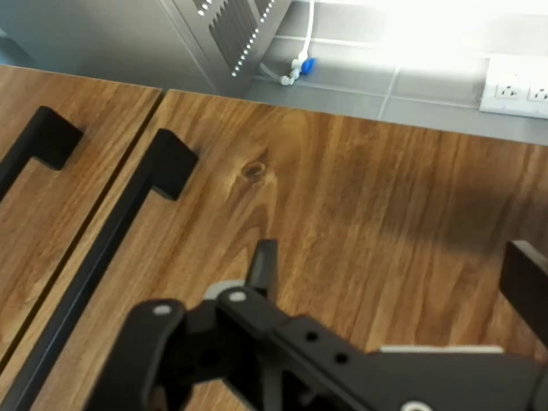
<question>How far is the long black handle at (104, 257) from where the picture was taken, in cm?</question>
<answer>about 23.5 centimetres</answer>
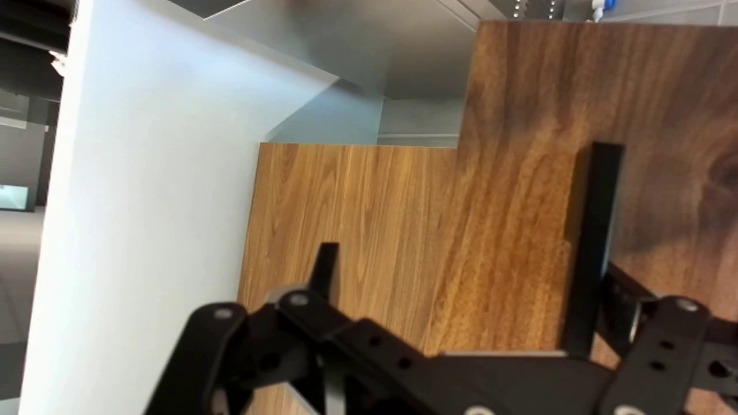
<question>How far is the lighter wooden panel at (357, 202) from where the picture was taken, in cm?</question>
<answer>about 63.7 centimetres</answer>
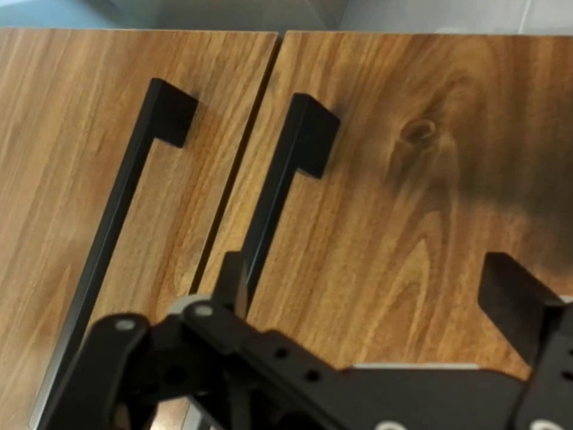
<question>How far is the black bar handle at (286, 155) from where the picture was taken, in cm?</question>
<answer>about 20.5 centimetres</answer>
